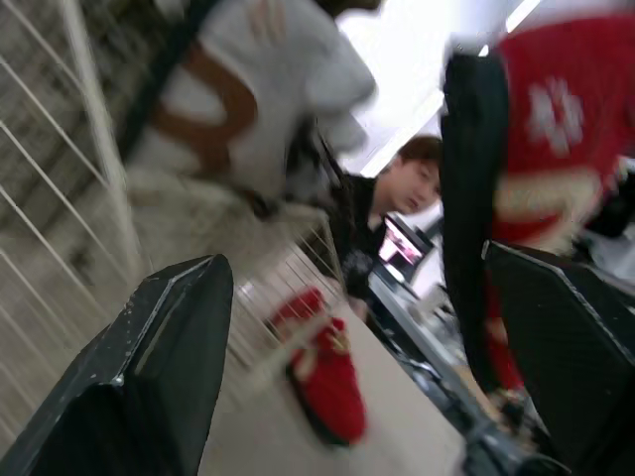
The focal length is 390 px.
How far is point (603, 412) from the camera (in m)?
0.061
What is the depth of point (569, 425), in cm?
6.9
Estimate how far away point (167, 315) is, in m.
0.065
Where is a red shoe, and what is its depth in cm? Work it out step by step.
Pixel: (320, 372)
Edges: (313, 339), (339, 445)
Size in pixels = sqrt((339 - 313)^2 + (445 - 339)^2) = 109 px
Actual size: about 10.7 cm
Depth = focal length * actual size / size in pixels = 390 * 10.7 / 109 = 38.3 cm
